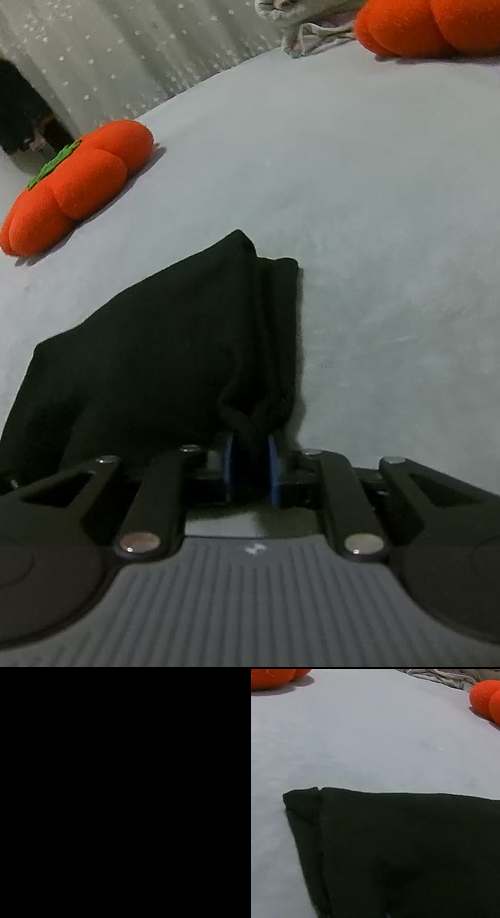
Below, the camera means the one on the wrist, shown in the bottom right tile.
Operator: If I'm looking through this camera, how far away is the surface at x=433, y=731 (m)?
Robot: 0.496 m
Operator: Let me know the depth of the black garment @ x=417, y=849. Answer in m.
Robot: 0.186 m
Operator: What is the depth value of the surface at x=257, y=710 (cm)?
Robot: 40.9 cm
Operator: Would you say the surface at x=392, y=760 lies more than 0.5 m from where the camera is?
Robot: no
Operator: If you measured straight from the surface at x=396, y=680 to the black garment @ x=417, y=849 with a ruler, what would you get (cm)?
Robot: 76.5 cm
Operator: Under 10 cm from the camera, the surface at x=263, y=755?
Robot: no
